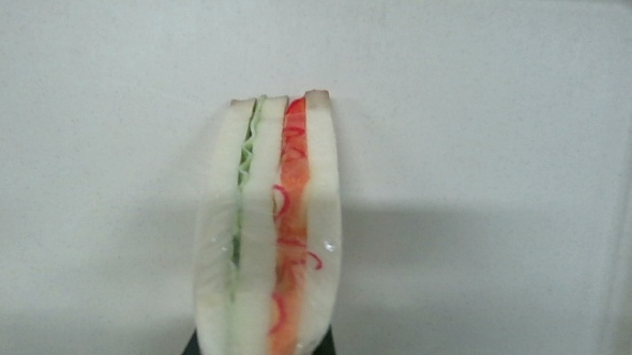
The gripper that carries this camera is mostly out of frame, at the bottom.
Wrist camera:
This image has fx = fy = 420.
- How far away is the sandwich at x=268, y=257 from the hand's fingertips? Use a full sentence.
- Measured from the fingertips, the sandwich at x=268, y=257 is 47 mm away.
